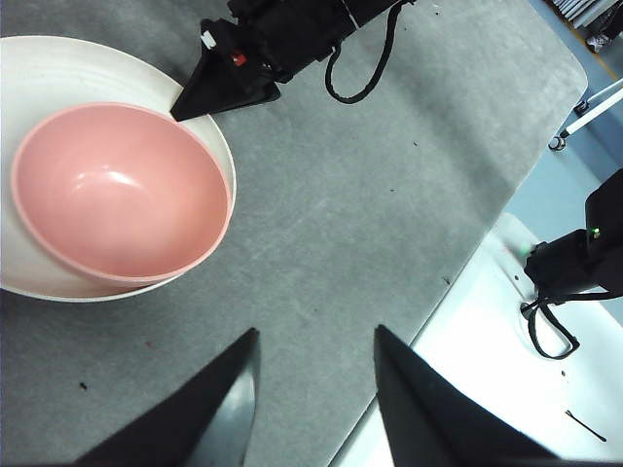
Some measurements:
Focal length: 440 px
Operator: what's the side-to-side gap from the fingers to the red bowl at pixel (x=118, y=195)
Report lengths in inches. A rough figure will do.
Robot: Should be 6 in left.
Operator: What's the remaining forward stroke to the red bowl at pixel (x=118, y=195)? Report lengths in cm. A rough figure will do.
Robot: 20 cm or so.
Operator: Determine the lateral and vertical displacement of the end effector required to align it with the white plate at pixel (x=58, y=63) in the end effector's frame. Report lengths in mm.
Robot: Shift 177 mm left and 74 mm up.
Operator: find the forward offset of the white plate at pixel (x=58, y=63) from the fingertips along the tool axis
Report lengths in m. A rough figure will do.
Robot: That'd be 0.22 m.
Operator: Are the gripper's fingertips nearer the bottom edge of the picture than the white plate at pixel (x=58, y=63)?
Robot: Yes.
